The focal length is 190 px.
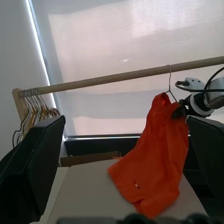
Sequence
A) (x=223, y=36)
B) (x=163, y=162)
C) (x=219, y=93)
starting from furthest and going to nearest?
(x=223, y=36) > (x=163, y=162) > (x=219, y=93)

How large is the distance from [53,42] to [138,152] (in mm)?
932

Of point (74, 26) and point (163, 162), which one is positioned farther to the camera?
point (74, 26)

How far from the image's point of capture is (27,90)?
66.8cm

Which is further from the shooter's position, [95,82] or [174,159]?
[95,82]

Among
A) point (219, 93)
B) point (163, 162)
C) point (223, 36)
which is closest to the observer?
point (219, 93)

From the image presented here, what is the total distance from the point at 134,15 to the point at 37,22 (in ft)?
1.977

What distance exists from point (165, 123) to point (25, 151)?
1.554ft

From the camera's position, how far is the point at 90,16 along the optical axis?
41.15 inches

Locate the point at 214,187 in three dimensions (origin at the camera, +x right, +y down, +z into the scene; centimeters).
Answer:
(4.6, 3.4, 8.2)

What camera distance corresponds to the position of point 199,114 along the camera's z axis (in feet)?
1.438

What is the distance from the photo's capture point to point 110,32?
3.455ft

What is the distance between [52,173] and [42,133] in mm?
22

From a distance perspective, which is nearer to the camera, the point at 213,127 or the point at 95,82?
the point at 213,127

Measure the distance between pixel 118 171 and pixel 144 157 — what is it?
0.104 m

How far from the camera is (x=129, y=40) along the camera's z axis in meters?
1.047

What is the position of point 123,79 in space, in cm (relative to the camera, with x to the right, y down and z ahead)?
(3.7, -11.3, 64.1)

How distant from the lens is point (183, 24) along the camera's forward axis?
955mm

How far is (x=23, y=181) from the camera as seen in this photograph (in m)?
0.061

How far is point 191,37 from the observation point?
38.04 inches

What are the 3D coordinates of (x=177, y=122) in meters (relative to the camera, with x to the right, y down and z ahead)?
(0.174, 0.027, 0.498)

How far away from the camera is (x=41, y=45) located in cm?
118.6

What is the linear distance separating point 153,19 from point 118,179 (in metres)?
0.838
